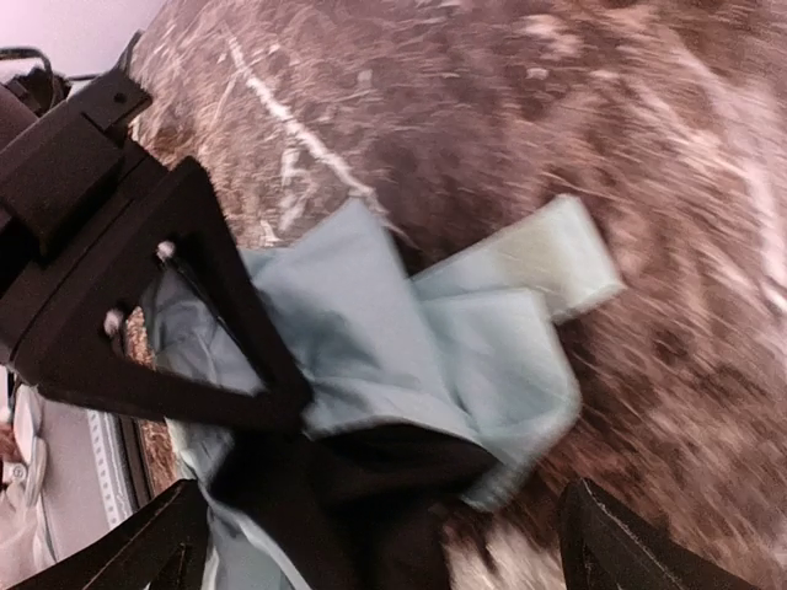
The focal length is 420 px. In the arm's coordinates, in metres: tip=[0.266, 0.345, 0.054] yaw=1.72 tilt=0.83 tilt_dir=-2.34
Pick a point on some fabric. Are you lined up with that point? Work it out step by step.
Fabric: at (460, 361)
Going straight down, the gripper lands at: (410, 497)
Offset right in the picture ≈ 0.006 m
Offset up in the picture ≈ 0.038 m
Picture right, in the arm's axes = (cos(yaw), sin(yaw)) = (cos(1.72), sin(1.72)) = (-0.149, 0.989)
Picture up, in the arm's axes = (-sin(yaw), cos(yaw)) = (-0.989, -0.149)
Move = offset right · picture right + offset up · picture up = 0.006 · (-0.149, 0.989) + 0.038 · (-0.989, -0.149) = (-0.038, 0.000) m
Goal = tip + move = (0.266, 0.345) + (-0.038, 0.000) = (0.228, 0.345) m
Distance to move = √((-0.038)² + 0.000²) = 0.038 m
Lined up (within 0.02 m)? 0.038 ≥ 0.02, so no
